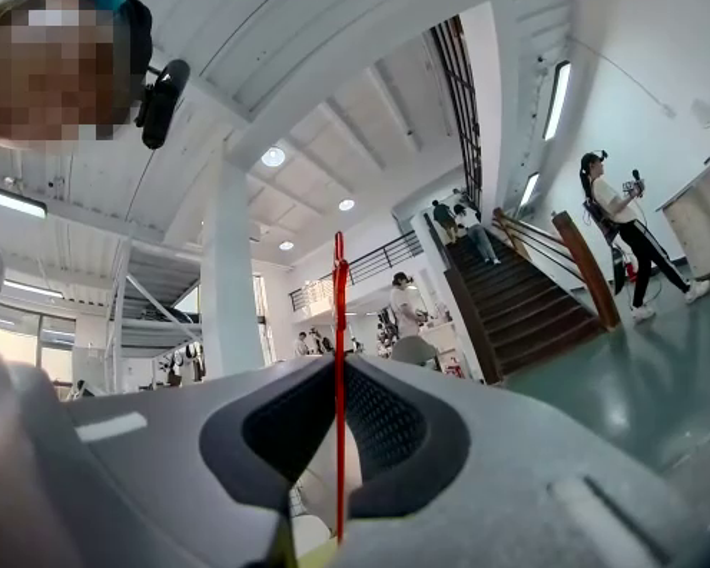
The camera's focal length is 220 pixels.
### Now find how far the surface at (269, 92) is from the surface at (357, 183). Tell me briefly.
Somewhere around 6.47 m.

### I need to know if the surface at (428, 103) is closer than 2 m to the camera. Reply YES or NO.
NO

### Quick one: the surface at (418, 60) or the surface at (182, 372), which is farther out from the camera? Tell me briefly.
I'd go with the surface at (182, 372).

